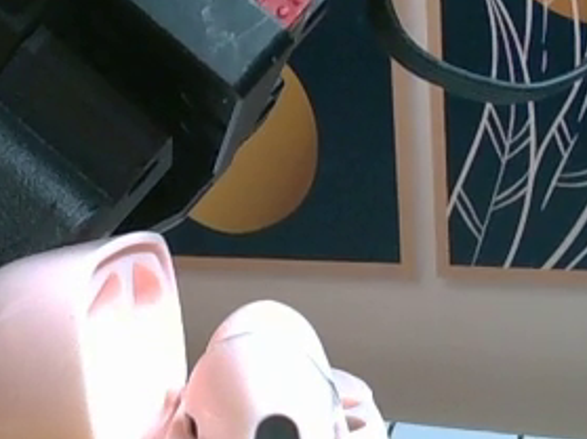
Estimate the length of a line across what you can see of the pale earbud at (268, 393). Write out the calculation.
Actual span ≈ 1.2 cm
Opposite edges: (204, 355), (339, 436)
Apparent span = √((339 − 204)² + (436 − 355)²) = 157 px
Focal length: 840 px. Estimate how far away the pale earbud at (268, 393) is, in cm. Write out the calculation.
Depth = focal length × actual span ÷ apparent span = 840 × 1.2 ÷ 157 = 6.4 cm
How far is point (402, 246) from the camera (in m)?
0.725
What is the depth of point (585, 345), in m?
0.687
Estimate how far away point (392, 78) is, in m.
0.693
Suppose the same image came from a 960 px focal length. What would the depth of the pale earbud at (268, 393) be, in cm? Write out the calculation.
Depth = focal length × actual span ÷ apparent span = 960 × 1.2 ÷ 157 = 7.3 cm
